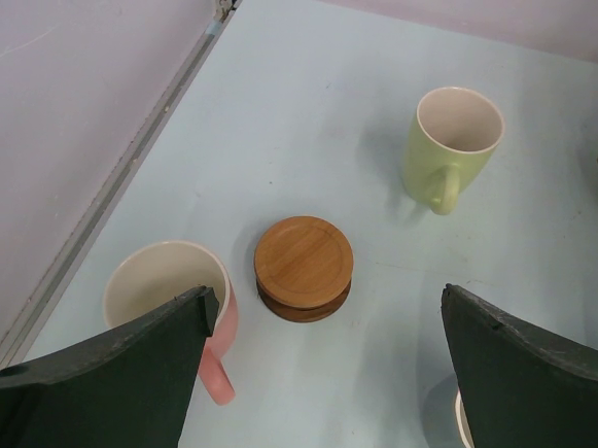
<question>If the photo is flipped horizontally, on which side of the yellow-green mug seen at [457, 128] would the pink mug seen at [163, 270] appear: right or left?
[A] left [B] right</question>
<answer>B</answer>
<question>Does the pink mug seen at [163, 270] fall inside the right half of the frame?
[A] no [B] yes</question>
<answer>A</answer>
